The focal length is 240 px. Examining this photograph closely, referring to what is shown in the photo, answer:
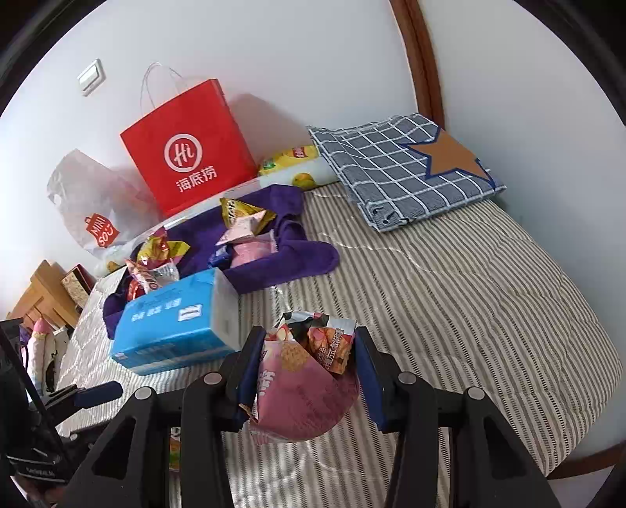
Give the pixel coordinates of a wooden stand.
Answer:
(43, 297)

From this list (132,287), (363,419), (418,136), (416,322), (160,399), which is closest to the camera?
(160,399)

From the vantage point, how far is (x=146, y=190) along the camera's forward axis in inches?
18.75

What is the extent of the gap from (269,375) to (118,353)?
0.230 metres

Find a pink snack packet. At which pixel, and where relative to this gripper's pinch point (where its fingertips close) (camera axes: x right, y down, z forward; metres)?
[301,395], offset (-0.004, 0.016, -0.037)

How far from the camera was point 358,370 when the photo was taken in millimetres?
103

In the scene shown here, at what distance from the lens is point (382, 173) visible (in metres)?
0.349

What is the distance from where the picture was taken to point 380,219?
0.936 ft

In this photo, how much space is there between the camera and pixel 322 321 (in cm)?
12.2

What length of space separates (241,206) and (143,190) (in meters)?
0.342

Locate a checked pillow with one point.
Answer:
(403, 168)

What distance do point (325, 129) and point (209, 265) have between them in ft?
1.137

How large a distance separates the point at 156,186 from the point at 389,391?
554 millimetres

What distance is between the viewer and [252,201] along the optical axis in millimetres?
417

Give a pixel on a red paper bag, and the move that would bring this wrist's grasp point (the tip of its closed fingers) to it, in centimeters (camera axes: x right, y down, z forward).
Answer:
[188,149], offset (-24.0, -27.9, 25.8)

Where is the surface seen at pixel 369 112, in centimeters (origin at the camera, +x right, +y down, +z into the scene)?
(15.3, -40.3, 49.9)

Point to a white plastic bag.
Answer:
(90, 203)

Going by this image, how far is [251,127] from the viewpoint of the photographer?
492 millimetres

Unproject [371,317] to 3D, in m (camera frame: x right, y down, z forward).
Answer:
(0.060, 0.044, 0.225)

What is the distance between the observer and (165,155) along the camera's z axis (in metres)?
0.385

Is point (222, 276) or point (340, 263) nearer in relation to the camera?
point (222, 276)

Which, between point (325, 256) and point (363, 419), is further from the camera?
point (325, 256)
